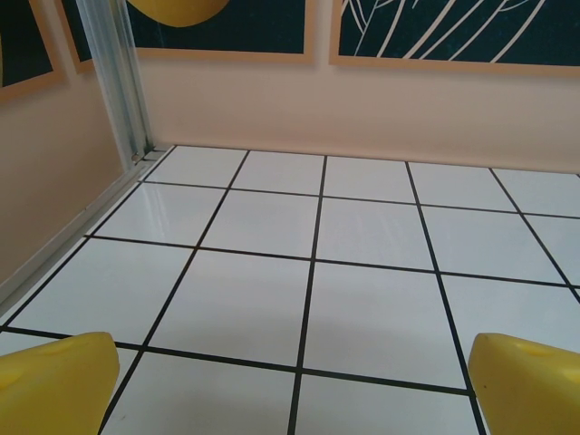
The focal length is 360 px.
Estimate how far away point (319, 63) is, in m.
0.43
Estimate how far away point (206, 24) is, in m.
0.43
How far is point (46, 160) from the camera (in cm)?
35.7
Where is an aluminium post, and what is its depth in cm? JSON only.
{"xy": [114, 81], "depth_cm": 44.6}
